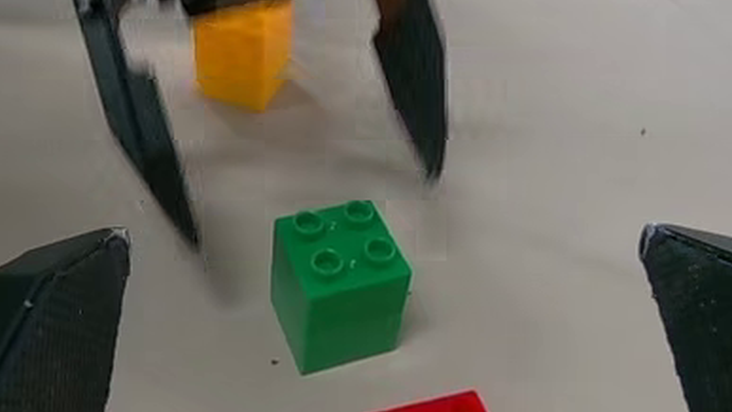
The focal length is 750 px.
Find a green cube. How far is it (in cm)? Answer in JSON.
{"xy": [339, 273], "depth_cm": 19.3}
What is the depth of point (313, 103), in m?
0.301
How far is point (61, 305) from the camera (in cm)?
7.6
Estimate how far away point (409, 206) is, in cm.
25.9
